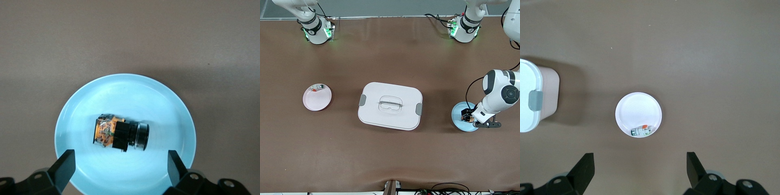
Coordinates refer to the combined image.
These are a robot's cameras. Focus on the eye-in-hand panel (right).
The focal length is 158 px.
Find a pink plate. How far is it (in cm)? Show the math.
Pixel: (637, 106)
Endpoints: (615, 115), (662, 115)
Span in pixels = 662 - 615 = 47 px
True span ≈ 18.6 cm
Depth = focal length * true span / span in pixels = 158 * 18.6 / 47 = 62.5 cm
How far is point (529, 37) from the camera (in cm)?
61.9
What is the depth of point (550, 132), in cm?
67.5
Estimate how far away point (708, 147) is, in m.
0.638
